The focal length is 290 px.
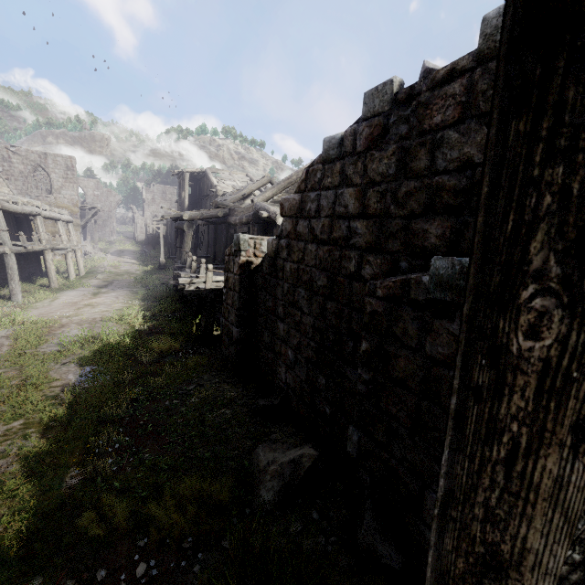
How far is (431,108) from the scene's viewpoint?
2.95m

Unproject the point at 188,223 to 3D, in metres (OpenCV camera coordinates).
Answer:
(-5.54, -3.68, 15.61)

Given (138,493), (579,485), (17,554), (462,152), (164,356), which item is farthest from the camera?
(164,356)

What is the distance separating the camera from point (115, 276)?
25.0 meters

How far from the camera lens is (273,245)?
235 inches

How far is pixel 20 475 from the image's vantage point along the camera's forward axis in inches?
153

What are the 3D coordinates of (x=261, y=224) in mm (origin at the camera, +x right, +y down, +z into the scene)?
(-1280, -2846, 12227)

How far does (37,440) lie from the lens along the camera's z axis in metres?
4.61

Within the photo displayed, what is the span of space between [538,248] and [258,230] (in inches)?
472

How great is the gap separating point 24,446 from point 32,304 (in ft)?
41.6

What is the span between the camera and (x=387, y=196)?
351 cm

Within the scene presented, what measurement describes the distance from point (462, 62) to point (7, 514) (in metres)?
6.87

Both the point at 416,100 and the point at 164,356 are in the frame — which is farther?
the point at 164,356

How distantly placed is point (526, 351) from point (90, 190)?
214ft

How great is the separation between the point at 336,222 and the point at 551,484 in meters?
4.04

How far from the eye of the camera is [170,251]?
1657 inches

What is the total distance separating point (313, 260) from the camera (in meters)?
4.92

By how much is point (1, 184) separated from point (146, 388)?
22127 millimetres

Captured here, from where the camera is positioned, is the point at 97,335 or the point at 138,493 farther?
the point at 97,335

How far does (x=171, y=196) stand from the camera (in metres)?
58.5

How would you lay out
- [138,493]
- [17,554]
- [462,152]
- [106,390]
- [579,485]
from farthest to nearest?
[106,390]
[138,493]
[17,554]
[462,152]
[579,485]

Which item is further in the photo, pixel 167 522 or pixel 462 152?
pixel 167 522

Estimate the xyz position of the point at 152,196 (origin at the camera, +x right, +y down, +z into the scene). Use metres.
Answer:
(-27.30, -18.76, 56.91)
